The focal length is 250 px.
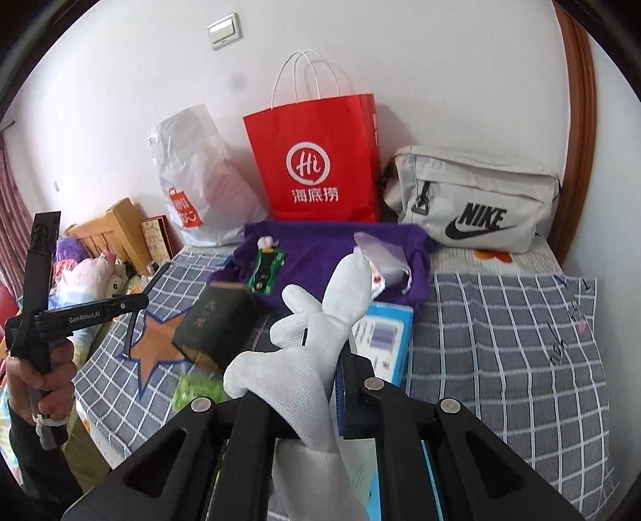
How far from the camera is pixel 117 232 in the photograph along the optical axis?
2.498ft

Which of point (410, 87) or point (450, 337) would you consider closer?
point (450, 337)

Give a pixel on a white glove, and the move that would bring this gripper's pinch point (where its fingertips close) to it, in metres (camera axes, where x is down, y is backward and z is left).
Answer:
(321, 333), offset (-0.008, 0.014, 0.003)

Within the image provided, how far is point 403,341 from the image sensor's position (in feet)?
0.788

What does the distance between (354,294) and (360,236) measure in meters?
0.290

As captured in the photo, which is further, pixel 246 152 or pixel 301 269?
pixel 246 152

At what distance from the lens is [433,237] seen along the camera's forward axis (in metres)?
0.422

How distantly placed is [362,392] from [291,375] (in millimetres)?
26

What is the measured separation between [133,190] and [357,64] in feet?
3.099

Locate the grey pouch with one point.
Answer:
(473, 200)

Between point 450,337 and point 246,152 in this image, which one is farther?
point 246,152

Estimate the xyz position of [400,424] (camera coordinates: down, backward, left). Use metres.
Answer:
(0.043, -0.058, -0.021)

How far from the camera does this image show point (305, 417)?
70 millimetres

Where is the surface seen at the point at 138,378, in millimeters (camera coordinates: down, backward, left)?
(177, -296, 314)

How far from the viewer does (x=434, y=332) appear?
11.85 inches

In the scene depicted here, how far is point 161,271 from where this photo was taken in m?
0.509

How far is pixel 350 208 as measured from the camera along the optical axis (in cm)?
46.0

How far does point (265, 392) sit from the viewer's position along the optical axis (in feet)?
0.239

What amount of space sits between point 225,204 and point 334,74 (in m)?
0.358
